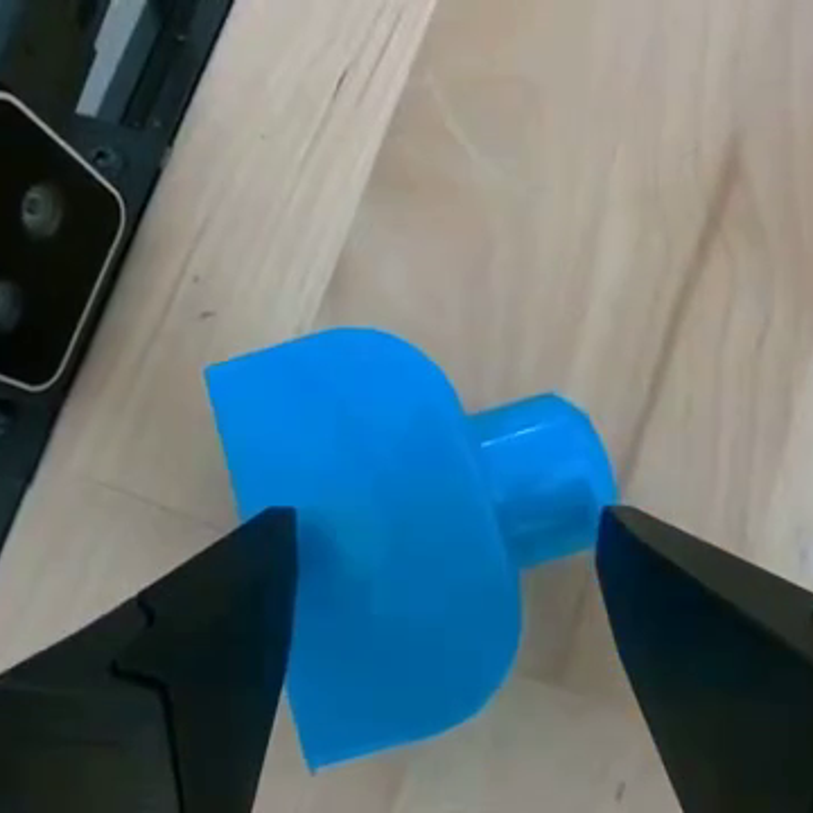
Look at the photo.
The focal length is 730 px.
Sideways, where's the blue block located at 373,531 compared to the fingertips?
For the blue block located at 373,531: 1.1 centimetres to the left.
